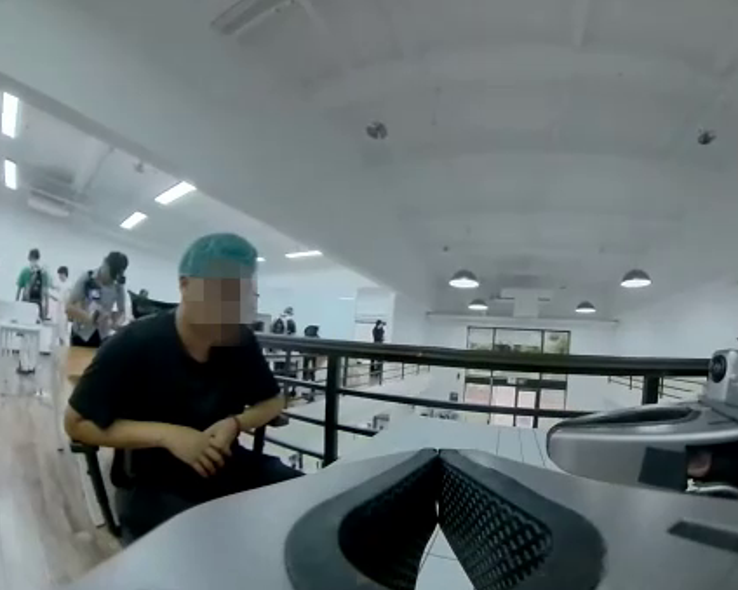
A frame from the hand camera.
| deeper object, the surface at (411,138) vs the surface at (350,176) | the surface at (350,176) |
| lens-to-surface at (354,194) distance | 3.76 m |
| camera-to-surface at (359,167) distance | 3.71 m |
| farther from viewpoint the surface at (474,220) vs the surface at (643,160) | the surface at (474,220) |
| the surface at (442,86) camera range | 2.34 m |
